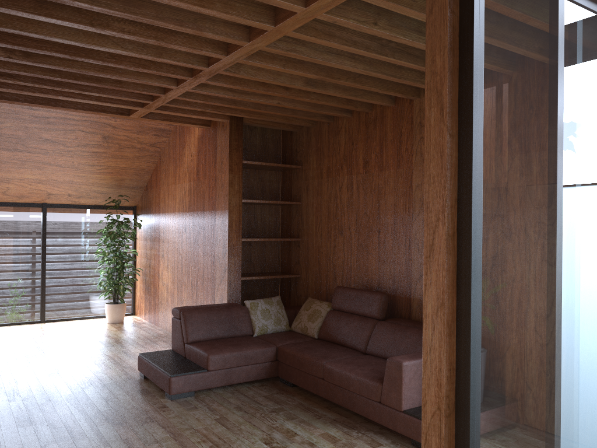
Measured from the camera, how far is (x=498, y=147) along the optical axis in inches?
65.2

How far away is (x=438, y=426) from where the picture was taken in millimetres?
1736

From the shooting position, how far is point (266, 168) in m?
5.49

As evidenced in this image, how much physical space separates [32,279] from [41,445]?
4261mm

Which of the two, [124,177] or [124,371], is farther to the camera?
[124,177]

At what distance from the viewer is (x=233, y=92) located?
4067 mm

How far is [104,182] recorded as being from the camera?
22.0ft

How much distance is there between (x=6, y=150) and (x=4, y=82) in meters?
2.11

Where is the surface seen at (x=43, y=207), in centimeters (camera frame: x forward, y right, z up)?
(672, -342, 25)

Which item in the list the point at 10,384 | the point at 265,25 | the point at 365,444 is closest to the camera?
the point at 265,25

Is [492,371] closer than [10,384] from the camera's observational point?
Yes

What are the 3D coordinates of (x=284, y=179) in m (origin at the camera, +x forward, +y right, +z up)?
(5.69, -0.24, 0.52)

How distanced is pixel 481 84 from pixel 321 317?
10.3 ft

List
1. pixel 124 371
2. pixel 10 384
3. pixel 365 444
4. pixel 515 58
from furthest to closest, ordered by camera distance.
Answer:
pixel 124 371 → pixel 10 384 → pixel 365 444 → pixel 515 58

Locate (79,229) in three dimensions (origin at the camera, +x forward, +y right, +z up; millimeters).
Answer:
(6998, -3078, -35)

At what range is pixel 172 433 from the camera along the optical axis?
3.16 metres

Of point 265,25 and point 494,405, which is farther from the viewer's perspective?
point 265,25

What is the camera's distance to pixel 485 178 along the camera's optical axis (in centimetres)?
169

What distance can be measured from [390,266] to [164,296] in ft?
10.7

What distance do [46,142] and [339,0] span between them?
4.61 metres

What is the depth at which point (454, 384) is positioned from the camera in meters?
1.75

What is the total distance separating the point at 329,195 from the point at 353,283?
0.91 m

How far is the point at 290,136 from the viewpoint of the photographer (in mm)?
5601
